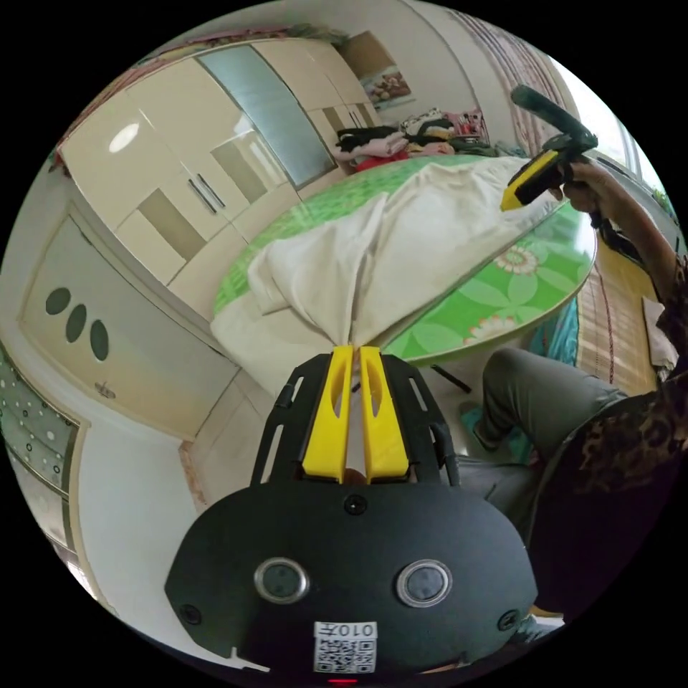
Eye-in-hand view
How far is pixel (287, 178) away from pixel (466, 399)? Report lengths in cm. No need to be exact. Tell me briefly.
About 162 cm apart.
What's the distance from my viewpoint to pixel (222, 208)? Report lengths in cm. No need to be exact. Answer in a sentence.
That's 75 cm.
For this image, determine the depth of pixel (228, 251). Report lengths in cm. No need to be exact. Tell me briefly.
Depth: 87 cm.
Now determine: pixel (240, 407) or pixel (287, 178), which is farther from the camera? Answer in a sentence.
It would be pixel (240, 407).
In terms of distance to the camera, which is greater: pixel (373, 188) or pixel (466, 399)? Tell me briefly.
Pixel (466, 399), by depth.
